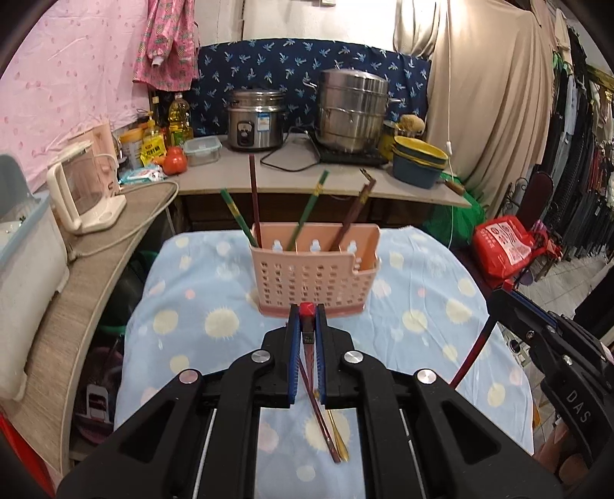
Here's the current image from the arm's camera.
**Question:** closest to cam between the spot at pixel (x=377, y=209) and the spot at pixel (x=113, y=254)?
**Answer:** the spot at pixel (x=113, y=254)

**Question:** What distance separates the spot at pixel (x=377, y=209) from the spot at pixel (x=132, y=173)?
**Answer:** approximately 38.0 inches

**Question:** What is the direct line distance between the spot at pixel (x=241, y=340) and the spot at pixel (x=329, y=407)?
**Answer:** approximately 12.5 inches

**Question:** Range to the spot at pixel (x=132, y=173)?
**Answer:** approximately 25.7 inches

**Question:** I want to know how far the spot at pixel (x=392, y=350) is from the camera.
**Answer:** approximately 13.6 inches

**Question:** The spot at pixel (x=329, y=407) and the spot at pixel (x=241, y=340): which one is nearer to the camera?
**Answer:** the spot at pixel (x=329, y=407)

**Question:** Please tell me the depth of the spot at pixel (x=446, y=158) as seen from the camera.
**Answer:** approximately 27.9 inches

